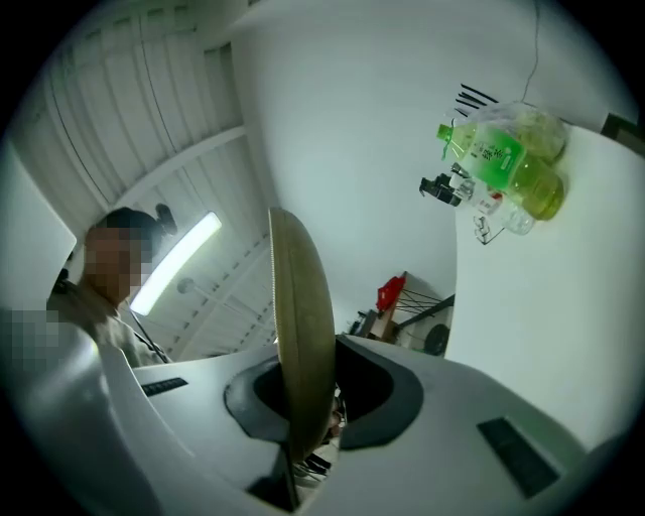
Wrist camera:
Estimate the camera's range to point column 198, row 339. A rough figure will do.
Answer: Approx. 196 cm.
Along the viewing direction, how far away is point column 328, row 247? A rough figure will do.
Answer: Approx. 198 cm.
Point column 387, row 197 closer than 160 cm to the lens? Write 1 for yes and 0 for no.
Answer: 1
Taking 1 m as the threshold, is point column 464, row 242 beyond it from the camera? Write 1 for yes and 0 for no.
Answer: 0
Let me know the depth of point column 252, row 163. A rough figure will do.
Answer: Approx. 158 cm.
